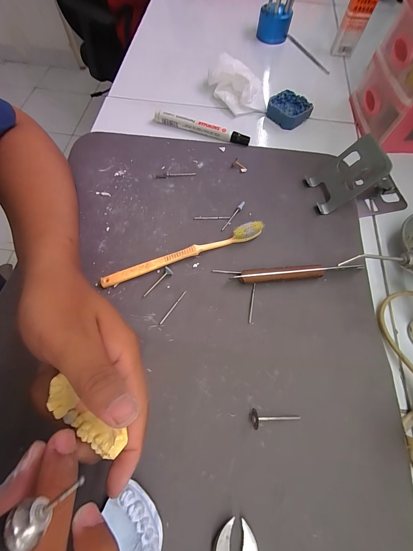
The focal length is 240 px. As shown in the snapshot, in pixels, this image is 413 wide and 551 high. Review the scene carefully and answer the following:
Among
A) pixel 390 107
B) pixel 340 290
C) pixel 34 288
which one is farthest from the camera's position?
pixel 390 107

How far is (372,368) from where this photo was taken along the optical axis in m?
0.22

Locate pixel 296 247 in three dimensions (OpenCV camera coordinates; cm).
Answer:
(10.6, -3.3, 27.8)

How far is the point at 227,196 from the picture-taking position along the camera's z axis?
30.4 cm

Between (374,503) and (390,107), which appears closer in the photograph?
(374,503)

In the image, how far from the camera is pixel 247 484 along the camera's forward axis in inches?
7.58

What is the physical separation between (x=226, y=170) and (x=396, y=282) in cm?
24.6

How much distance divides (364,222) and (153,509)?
0.36 metres

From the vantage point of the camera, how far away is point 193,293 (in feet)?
0.83

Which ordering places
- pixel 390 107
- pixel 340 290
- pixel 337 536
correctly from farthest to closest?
pixel 390 107 > pixel 340 290 > pixel 337 536

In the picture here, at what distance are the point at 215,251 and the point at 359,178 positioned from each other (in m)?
0.19

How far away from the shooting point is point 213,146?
0.34m

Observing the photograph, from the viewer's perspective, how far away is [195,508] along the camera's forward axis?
0.19 metres

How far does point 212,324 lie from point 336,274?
15.3cm

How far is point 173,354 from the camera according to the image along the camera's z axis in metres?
0.23

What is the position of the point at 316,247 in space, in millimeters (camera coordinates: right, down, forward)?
(130, -33, 280)

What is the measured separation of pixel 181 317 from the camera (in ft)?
0.79

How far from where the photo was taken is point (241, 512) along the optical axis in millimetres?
184

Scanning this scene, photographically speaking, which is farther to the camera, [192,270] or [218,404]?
[192,270]

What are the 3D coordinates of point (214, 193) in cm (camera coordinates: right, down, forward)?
(1.0, -10.6, 30.5)

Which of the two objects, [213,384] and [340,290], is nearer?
[213,384]

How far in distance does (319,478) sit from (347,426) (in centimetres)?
4.8

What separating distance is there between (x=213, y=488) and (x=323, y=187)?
0.34 m
